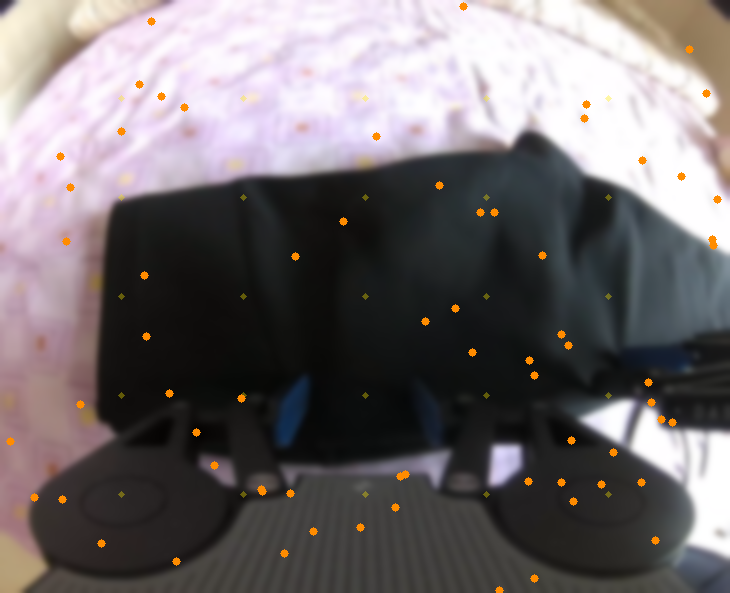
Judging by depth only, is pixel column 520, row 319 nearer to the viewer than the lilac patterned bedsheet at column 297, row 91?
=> yes
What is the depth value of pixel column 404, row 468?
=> 6.1 inches
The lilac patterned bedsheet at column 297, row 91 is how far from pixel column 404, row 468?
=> 11.3 inches
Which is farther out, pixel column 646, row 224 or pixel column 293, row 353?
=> pixel column 646, row 224
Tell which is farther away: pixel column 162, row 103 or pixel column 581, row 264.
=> pixel column 162, row 103
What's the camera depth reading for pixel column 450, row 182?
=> 7.7 inches
